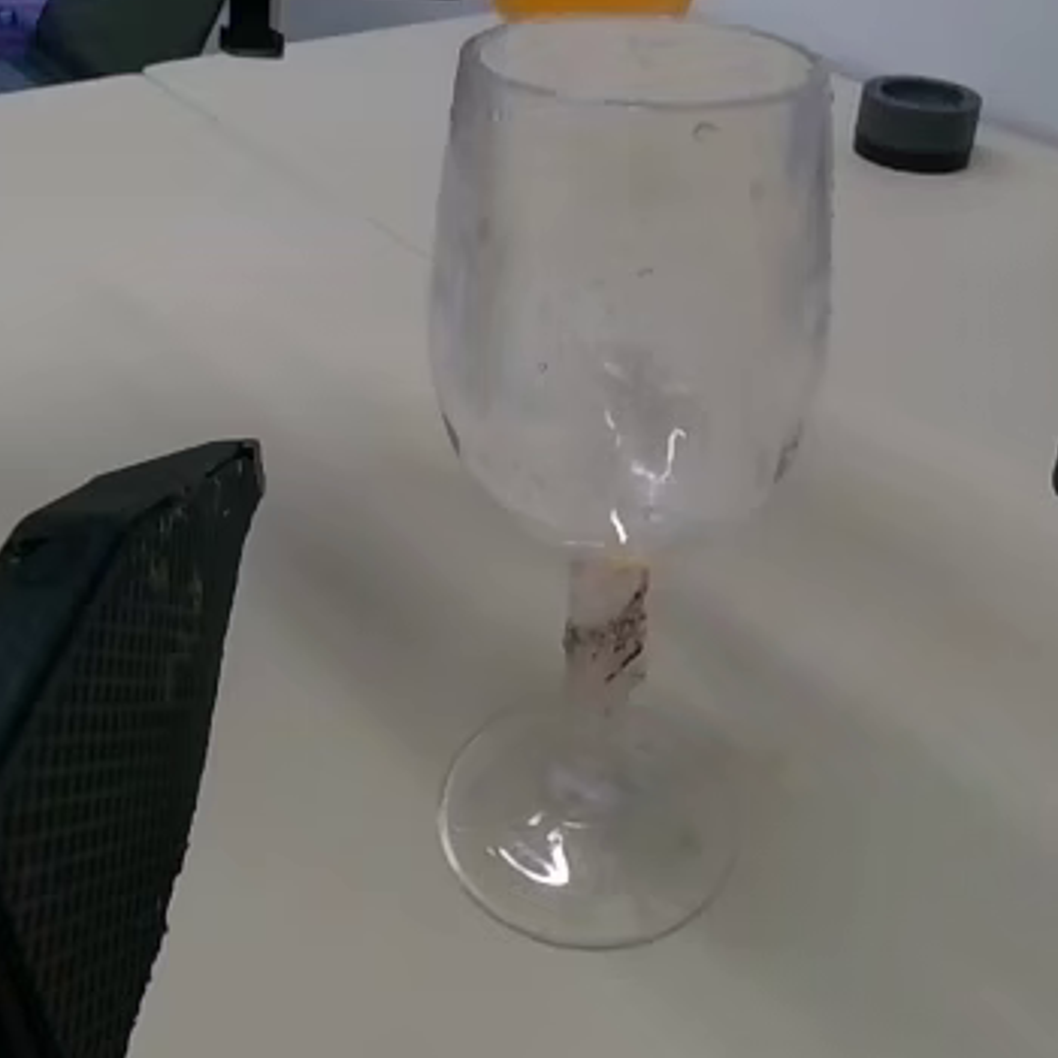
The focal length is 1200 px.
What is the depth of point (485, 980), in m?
0.24
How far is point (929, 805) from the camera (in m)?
0.28
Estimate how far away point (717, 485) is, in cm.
19.7
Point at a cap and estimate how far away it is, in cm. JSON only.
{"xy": [914, 119], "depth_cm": 63.0}
